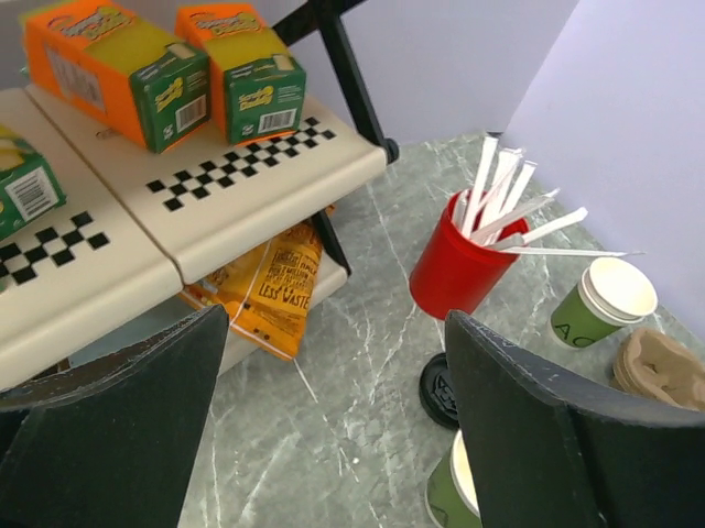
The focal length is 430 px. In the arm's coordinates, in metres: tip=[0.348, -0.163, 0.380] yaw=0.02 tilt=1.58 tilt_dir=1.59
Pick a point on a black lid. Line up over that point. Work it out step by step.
Black lid: pixel (438, 387)
Spot straight below the gripper: (272, 516)
Offset right in the image ≈ 0.181 m
Offset up in the image ≈ 0.143 m
Image right, in the arm's axes = (cos(yaw), sin(yaw)) = (cos(0.02), sin(0.02)) = (1.000, 0.020)
Image up, in the arm's axes = (-sin(yaw), cos(yaw)) = (-0.020, 1.000)
Move = offset right · image right + offset up · image up = 0.181 · (1.000, 0.020) + 0.143 · (-0.020, 1.000) = (0.178, 0.147) m
Target = tip + move = (0.348, -0.163) + (0.178, 0.147) = (0.526, -0.016) m
Distance to move = √(0.178² + 0.147²) = 0.231 m
Lined up before the move (within 0.02 m)? 0.231 ≥ 0.02, so no
